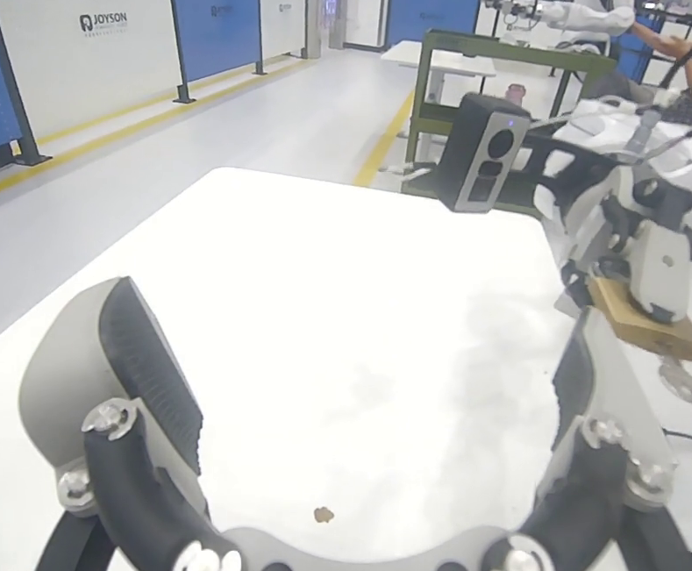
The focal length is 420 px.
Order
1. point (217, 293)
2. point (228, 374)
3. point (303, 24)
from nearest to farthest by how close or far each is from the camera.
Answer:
point (228, 374), point (217, 293), point (303, 24)

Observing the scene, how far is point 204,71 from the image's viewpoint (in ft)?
11.602

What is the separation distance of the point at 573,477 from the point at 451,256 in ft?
1.754

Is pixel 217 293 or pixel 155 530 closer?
pixel 155 530

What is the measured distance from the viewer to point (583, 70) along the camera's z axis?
152.8 centimetres

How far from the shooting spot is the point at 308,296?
0.495 m

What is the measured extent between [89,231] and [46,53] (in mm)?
1183

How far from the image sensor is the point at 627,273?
0.603 ft

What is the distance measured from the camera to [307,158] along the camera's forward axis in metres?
2.656

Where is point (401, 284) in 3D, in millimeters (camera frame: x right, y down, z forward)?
(69, -1, 526)

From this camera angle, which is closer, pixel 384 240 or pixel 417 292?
pixel 417 292

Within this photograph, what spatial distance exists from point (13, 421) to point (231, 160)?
238.4cm

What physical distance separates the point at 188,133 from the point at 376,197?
251.1 cm

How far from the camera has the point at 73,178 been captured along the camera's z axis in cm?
214.4

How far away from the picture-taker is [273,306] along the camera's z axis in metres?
0.478

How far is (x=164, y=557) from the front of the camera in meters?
0.064

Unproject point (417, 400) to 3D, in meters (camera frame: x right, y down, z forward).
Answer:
(0.065, 0.106, 0.381)

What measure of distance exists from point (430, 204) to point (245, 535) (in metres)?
0.696

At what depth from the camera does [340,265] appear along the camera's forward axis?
0.553 meters

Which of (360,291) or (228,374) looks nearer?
(228,374)

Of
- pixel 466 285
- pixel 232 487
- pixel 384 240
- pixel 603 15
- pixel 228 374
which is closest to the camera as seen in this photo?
pixel 232 487

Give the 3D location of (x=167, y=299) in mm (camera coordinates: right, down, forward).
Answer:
(-197, 16, 475)

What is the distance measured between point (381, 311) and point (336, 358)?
0.298 feet
